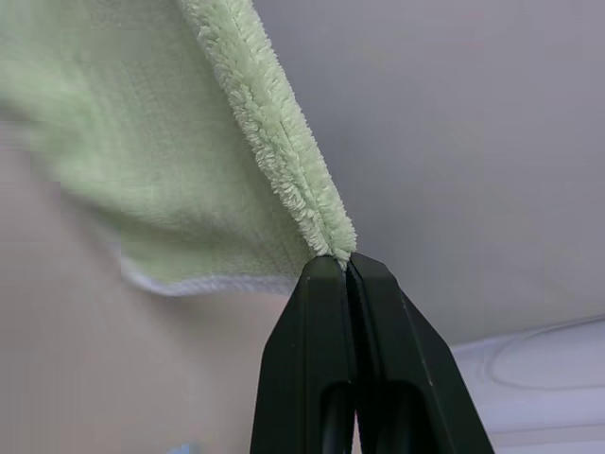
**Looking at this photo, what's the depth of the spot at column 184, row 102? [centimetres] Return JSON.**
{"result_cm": 11.7}

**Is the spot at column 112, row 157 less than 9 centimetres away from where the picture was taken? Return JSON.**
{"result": false}

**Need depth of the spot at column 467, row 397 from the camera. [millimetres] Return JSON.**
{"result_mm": 60}

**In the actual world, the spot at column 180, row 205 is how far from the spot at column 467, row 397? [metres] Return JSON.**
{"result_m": 0.099}

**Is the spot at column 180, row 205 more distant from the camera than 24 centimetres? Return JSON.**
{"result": false}

